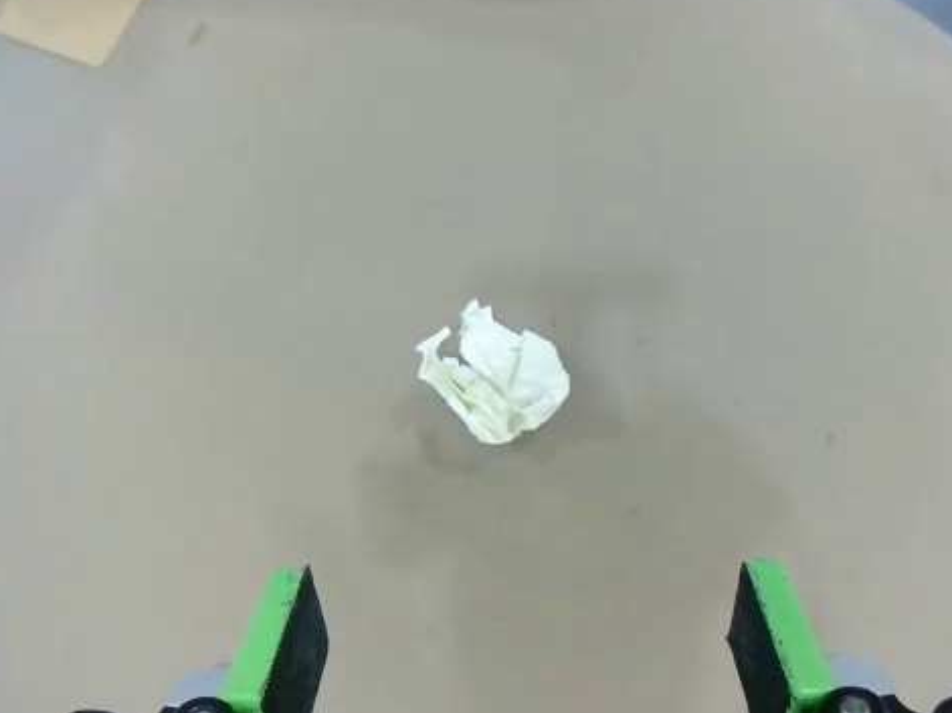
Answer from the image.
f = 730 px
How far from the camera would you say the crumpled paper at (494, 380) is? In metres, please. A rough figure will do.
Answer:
Around 0.28 metres.
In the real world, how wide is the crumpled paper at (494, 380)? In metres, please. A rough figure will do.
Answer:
0.05 metres or so.
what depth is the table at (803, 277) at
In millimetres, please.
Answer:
About 298 millimetres.
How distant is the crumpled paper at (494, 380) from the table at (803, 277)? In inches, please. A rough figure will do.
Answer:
Estimated: 5 inches.
